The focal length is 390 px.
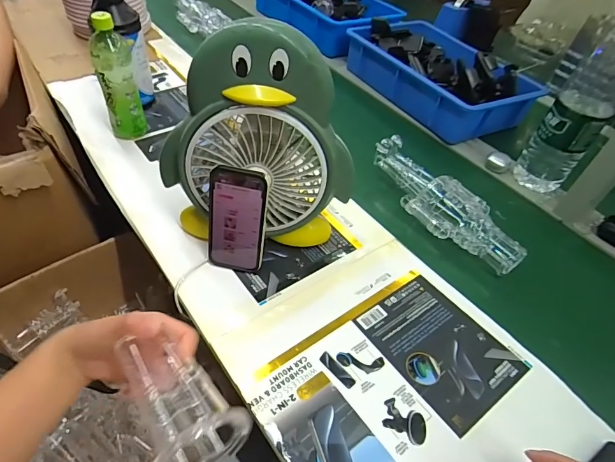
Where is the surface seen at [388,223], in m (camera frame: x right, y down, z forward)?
(0.144, -0.011, 0.710)

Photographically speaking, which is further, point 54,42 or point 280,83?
point 54,42

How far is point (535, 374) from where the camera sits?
1.649 ft

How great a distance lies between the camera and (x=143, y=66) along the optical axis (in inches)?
30.51

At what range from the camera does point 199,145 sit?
0.493 m

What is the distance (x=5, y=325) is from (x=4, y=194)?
23.0 centimetres

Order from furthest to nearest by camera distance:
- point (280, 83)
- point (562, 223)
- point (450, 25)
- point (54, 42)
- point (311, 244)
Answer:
point (450, 25) > point (54, 42) > point (562, 223) > point (311, 244) > point (280, 83)

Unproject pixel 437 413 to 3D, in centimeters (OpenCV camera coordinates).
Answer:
(15.2, 21.5, 45.6)

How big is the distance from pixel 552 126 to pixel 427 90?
253mm

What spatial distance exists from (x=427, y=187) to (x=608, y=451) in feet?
1.371

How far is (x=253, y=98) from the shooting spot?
46.6 cm

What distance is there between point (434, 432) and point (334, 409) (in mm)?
116

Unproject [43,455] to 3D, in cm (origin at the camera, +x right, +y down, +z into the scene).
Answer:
(-46.5, 39.5, 65.2)

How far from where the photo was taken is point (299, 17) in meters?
1.097

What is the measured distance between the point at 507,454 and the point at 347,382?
0.613 feet

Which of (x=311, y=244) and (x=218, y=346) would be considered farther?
(x=311, y=244)

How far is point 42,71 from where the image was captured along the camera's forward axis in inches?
35.22

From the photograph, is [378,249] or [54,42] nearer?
[378,249]

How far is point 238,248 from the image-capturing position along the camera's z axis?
0.544 metres

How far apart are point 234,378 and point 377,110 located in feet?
1.915

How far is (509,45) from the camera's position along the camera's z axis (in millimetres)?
1216

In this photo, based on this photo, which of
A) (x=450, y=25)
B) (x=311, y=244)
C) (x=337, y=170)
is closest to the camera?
(x=337, y=170)

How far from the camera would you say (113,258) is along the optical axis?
74.6 centimetres
